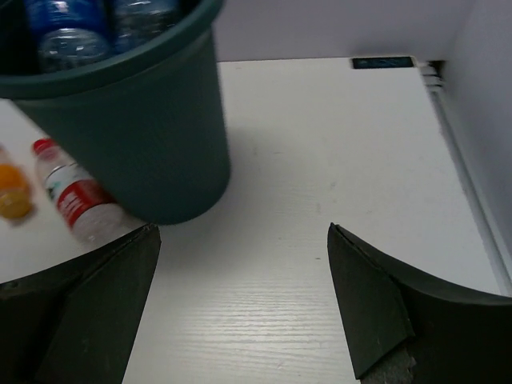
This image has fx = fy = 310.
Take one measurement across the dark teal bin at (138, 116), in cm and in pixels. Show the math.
True size ≈ 16.4 cm
Edge pixels: (31, 119), (222, 110)
Size in the image = sqrt((222 - 31)^2 + (119 - 110)^2) = 191 px
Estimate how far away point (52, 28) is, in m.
0.264
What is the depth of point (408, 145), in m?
0.451
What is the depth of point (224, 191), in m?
0.434
